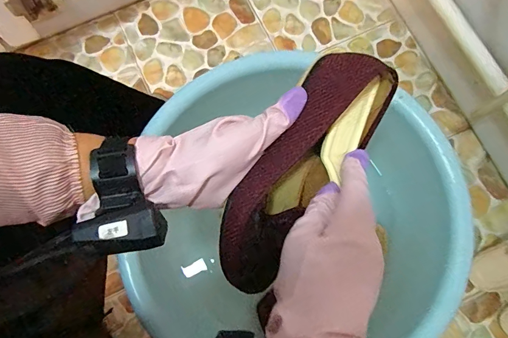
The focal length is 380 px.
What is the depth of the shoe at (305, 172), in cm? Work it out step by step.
Edges: (370, 56), (228, 282)
Physical size across the view ≈ 24.1 cm
Apparent size = sqrt((370 - 228)^2 + (282 - 56)^2) = 267 px
Depth = focal length * physical size / apparent size = 380 * 24.1 / 267 = 34.3 cm
